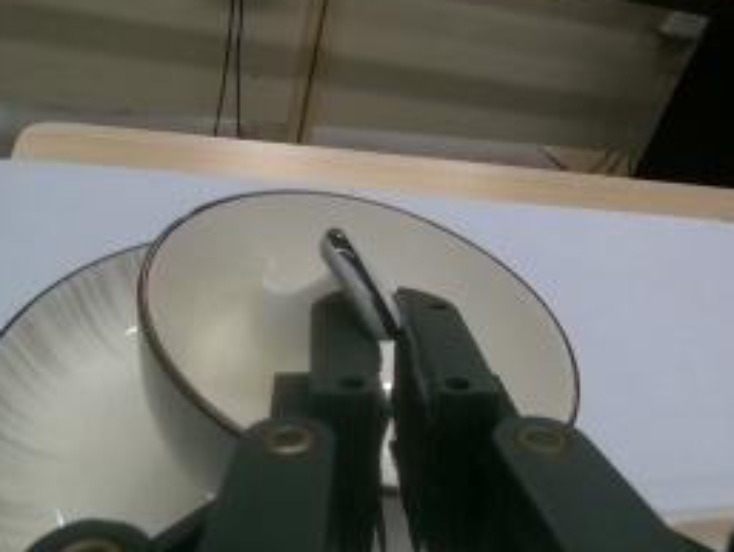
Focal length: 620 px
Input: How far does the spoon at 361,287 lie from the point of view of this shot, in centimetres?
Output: roughly 11.1 centimetres
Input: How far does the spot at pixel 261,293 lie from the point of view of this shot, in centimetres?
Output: roughly 19.8 centimetres
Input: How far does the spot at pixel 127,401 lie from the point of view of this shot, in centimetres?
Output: roughly 19.8 centimetres
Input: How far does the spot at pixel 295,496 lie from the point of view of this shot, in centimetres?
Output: roughly 6.2 centimetres
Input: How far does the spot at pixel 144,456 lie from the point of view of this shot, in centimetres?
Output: roughly 18.4 centimetres
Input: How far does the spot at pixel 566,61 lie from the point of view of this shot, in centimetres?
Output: roughly 162.0 centimetres
